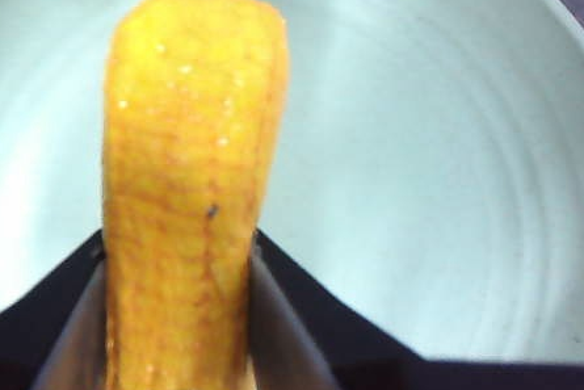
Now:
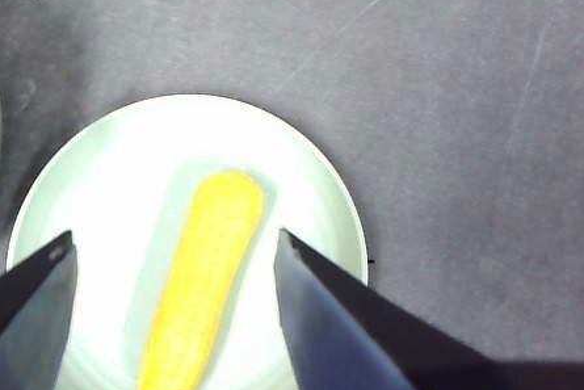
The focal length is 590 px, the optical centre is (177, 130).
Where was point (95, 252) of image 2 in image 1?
[62, 212]
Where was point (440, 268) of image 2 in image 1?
out of view
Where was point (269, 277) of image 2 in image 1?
[414, 291]
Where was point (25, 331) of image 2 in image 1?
on the gripper
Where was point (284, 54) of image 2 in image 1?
out of view
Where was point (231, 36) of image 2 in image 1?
out of view
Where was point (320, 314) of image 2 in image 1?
on the gripper
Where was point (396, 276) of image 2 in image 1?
out of view
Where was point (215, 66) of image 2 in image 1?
out of view
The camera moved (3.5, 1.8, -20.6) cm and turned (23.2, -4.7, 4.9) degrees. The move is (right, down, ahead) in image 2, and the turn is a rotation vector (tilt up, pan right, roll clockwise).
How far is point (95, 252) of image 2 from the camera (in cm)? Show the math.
Match in image 1: (62, 212)
Lens distortion: small
Without the rotation = (62, 212) rotated by (-23.2, 4.7, -4.9) degrees = (118, 492)
Shift in y = 492 − 252 = 240 px
Pixels from centre = 492 − 130 = 362 px
Depth = (focal length × move down − pixels from centre × move ahead) / shift = (590 × 1.8 − 362 × (-20.6)) / 240 = (1062 − (-7457.2)) / 240 = 8519.2 / 240 = 35.5 cm
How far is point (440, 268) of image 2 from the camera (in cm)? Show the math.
Match in image 1: out of view, so can't triangulate
Estimated depth ≈ 33.6 cm
